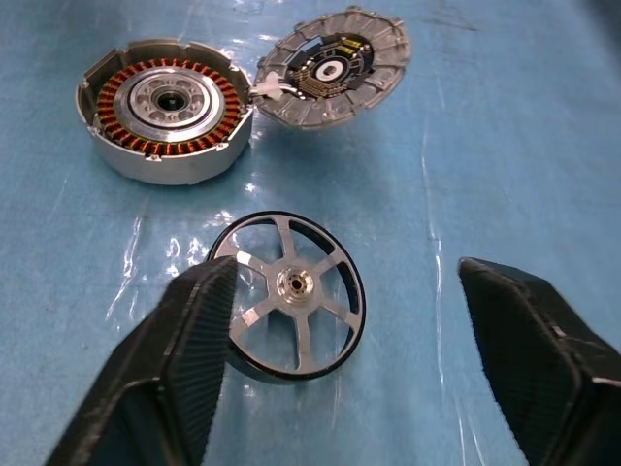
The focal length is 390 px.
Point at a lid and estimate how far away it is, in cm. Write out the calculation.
Pixel: (342, 62)
Opposite edges: (261, 92), (409, 44)
Apparent size = sqrt((409 - 261)^2 + (92 - 44)^2) = 156 px
True size: about 8.6 cm
Depth = focal length * true size / apparent size = 390 * 8.6 / 156 = 21.5 cm
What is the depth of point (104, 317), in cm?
18.4
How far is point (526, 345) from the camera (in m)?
0.073
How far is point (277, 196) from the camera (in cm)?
23.7
